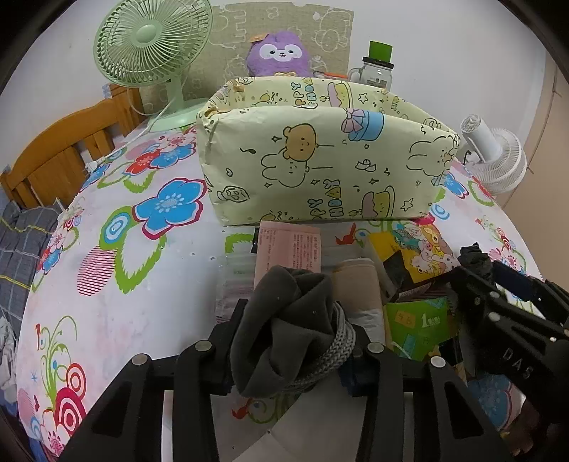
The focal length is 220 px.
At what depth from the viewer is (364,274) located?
125mm

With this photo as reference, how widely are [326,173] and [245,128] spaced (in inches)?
2.40

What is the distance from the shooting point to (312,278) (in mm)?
86

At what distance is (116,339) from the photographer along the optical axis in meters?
0.11

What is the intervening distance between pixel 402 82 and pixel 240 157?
652mm

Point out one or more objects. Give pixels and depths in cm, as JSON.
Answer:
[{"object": "box", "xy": [320, 160], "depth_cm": 12.7}, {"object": "sock", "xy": [285, 320], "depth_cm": 7.6}]

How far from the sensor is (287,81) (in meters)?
0.20

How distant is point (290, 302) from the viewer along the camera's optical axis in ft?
0.26

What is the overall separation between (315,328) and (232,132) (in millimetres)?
105

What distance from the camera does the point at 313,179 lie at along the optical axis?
139 millimetres

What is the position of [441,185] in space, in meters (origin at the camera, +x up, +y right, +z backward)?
(0.056, 0.136, -0.153)

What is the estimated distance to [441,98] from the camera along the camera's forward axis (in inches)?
17.95

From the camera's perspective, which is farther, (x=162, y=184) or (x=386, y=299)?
(x=162, y=184)

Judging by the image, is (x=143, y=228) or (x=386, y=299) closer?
(x=386, y=299)

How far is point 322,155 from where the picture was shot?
124 mm

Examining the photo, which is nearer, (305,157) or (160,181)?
(305,157)

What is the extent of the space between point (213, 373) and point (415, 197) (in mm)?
189

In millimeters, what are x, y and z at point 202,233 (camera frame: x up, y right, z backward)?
(12, -70, -173)
